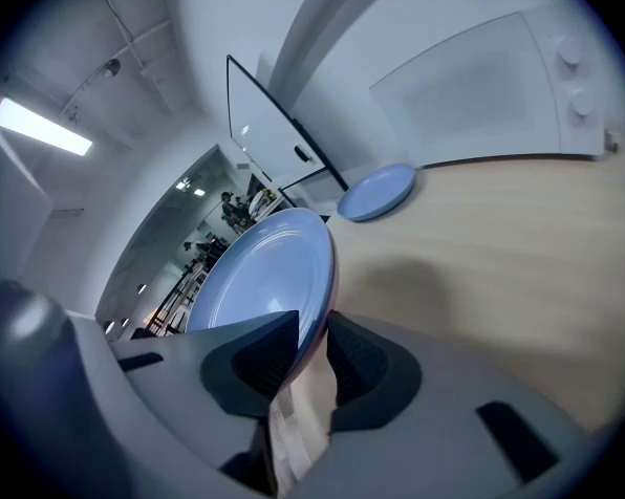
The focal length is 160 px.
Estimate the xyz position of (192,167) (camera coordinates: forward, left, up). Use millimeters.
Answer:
(2069, 2023, 1342)

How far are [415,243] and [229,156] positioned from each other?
3087mm

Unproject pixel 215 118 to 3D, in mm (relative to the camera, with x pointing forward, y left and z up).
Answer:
(1668, 1447, 1892)

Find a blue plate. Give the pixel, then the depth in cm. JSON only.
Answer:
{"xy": [378, 192], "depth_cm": 42.7}

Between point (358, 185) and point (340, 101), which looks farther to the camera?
point (340, 101)

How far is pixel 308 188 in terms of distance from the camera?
201.4cm

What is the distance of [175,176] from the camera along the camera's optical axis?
1.934 meters

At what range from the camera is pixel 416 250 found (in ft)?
0.788

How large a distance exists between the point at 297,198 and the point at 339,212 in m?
2.412

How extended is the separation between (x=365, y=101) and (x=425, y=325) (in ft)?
3.179

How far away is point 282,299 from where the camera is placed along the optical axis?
0.159m

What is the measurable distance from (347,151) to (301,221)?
1108 mm

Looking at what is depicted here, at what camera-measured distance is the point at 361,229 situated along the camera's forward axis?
38.6cm

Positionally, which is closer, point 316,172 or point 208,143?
point 316,172

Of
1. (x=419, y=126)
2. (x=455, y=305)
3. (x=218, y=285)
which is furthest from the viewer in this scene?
(x=419, y=126)

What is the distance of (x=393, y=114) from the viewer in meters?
0.275

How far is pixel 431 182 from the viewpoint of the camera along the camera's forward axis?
299mm

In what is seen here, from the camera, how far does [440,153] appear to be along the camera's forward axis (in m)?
0.271
